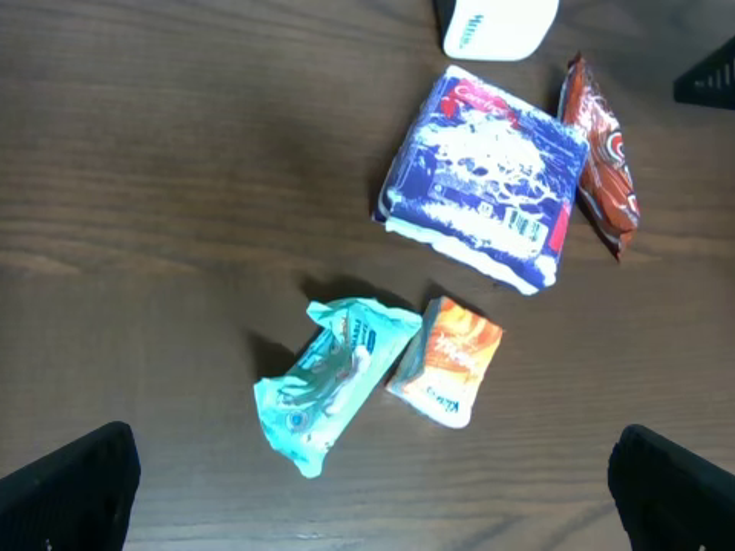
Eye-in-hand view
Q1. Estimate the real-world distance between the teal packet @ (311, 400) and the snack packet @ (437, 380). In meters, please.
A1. 0.081 meters

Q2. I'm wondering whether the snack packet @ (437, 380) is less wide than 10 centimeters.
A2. yes

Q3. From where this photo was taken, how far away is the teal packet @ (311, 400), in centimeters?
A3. 29.5 centimeters

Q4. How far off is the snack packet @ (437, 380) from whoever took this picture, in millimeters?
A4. 318 millimeters

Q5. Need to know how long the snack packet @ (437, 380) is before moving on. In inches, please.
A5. 2.9 inches

